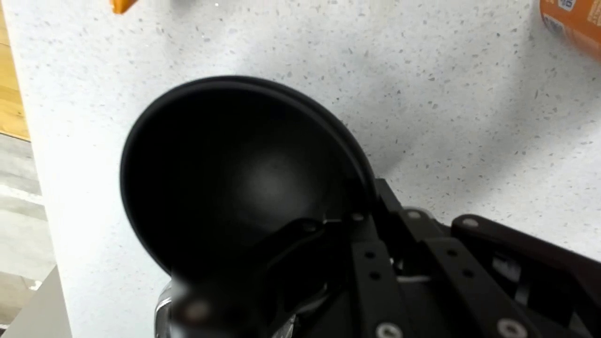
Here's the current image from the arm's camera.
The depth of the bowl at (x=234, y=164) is 20.4 cm.
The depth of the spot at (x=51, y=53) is 22.6 cm.
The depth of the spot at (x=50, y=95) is 24.7 cm.
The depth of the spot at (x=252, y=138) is 19.6 cm.
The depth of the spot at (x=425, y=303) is 8.5 cm.
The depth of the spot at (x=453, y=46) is 20.2 cm.
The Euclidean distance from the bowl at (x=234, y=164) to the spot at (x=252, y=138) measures 2.1 cm.
